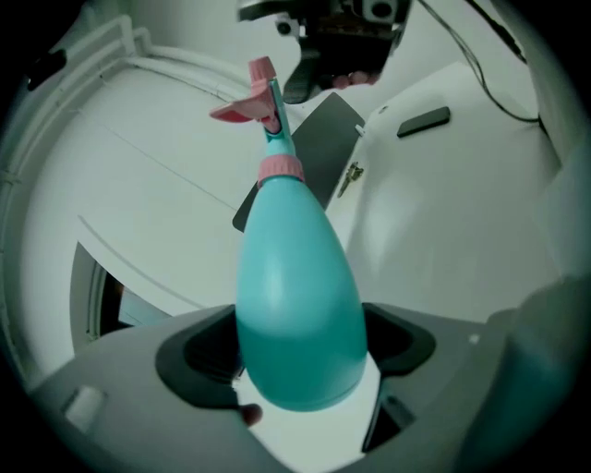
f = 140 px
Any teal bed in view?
no

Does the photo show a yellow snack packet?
no

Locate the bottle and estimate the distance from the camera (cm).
(295, 304), 5.4 centimeters

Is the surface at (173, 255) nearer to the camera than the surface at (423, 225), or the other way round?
the surface at (423, 225)

